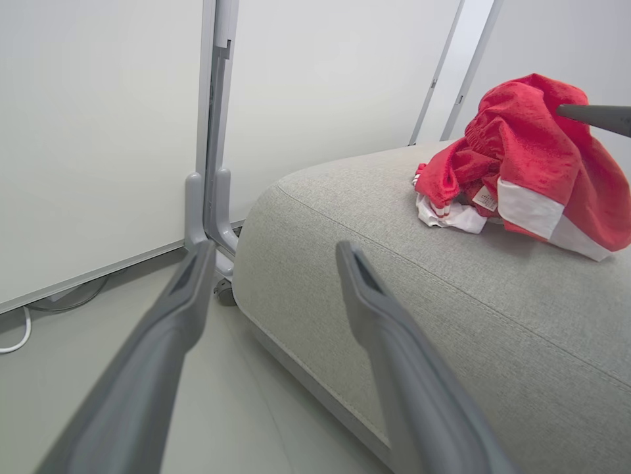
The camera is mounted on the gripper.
Q1. depth check: the metal post at (210, 131) vs the white wall panel at (31, 131), which is farther
A1. The metal post.

Q2. Which one is deeper in the image, pixel (105, 145) or the seat at (457, 329)?
A2. Pixel (105, 145) is the more distant one.

Q3. closer one? the clothing at (529, 158) / pixel (361, 22)
A3. The clothing at (529, 158), I think.

Q4. Could you tell me how far apart the white wall panel at (31, 131) and the clothing at (529, 158) really are?
A4. About 61.5 cm.

Q5. what is distance between the seat at (457, 329) and the metal post at (210, 131)
A5. Best guess: 58.3 cm.

Q6. Depth check: which is nearer the camera, pixel (231, 357) or pixel (444, 236)?
A6. That's pixel (444, 236).

